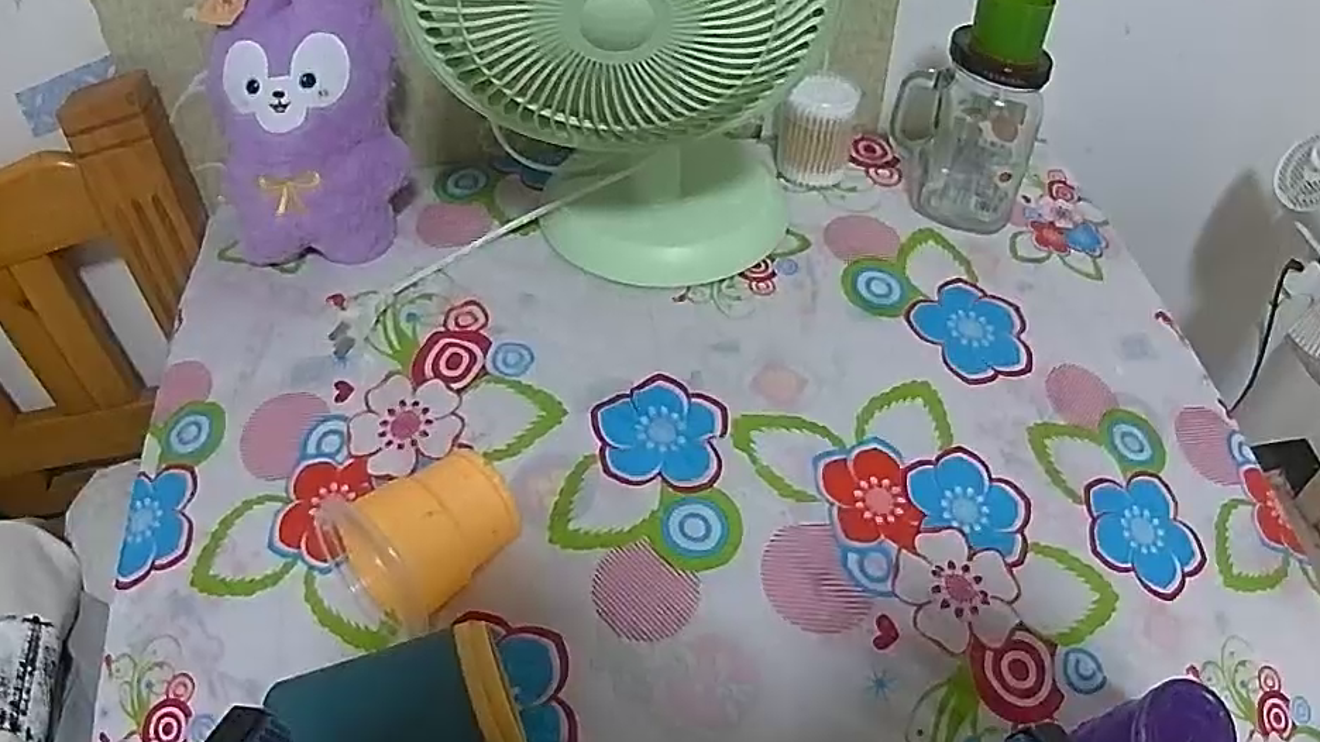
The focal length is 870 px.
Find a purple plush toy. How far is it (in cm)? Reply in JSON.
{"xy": [313, 102], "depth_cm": 49.6}
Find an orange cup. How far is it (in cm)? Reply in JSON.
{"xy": [426, 539], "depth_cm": 38.2}
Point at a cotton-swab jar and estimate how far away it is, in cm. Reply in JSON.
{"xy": [821, 130], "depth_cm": 58.5}
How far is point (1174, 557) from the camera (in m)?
0.433
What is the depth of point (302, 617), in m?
0.423
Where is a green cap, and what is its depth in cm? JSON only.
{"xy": [1016, 21], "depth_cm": 46.6}
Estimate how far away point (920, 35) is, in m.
0.608
